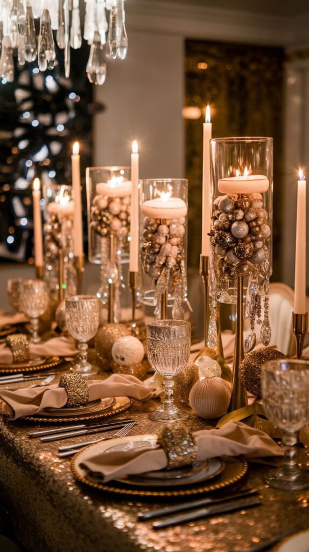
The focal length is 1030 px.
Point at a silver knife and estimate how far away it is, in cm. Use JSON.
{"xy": [192, 504], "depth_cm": 176.7}
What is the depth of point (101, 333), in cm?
270.0
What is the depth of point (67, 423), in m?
2.223
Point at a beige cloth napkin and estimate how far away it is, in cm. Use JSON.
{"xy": [158, 457], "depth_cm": 186.2}
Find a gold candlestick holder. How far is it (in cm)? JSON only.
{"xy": [238, 354], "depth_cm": 221.5}
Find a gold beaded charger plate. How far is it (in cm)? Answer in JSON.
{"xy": [146, 491], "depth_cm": 180.3}
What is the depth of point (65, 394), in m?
2.297
